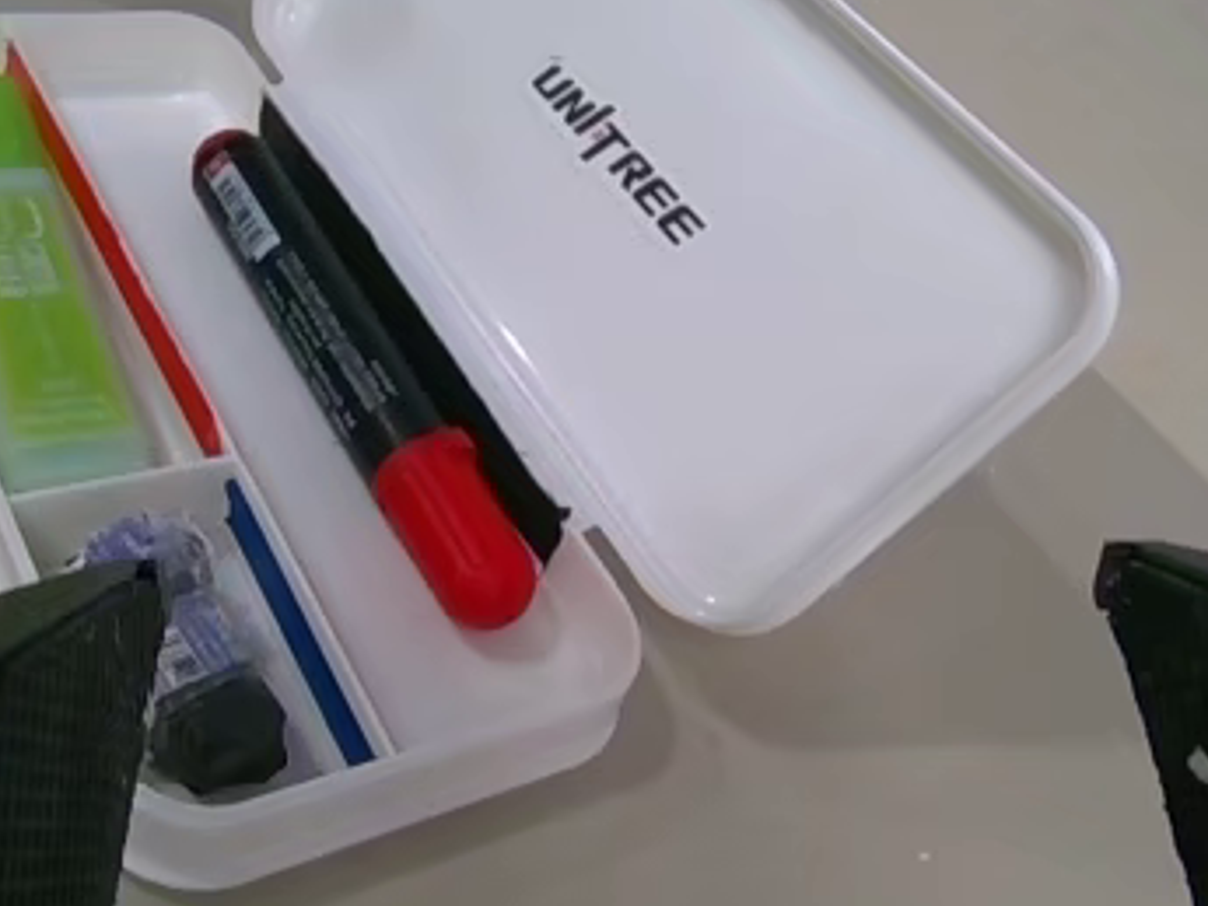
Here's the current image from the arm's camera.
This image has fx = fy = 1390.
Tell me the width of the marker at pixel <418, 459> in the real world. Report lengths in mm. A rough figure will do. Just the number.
17

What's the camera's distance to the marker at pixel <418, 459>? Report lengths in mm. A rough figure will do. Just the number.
234

